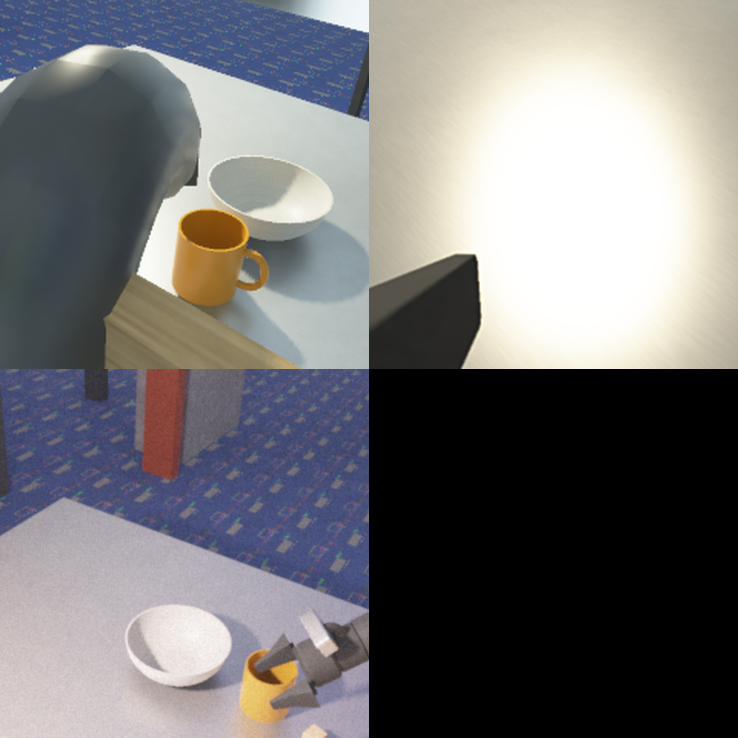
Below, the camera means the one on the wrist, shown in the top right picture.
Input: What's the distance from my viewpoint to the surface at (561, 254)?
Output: About 0.294m.
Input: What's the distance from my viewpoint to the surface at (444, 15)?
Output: About 0.543m.
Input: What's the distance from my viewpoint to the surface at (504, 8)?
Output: About 0.546m.
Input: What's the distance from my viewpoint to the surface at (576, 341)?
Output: About 0.255m.
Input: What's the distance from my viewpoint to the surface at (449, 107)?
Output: About 0.415m.
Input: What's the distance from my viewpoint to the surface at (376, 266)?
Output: About 0.308m.
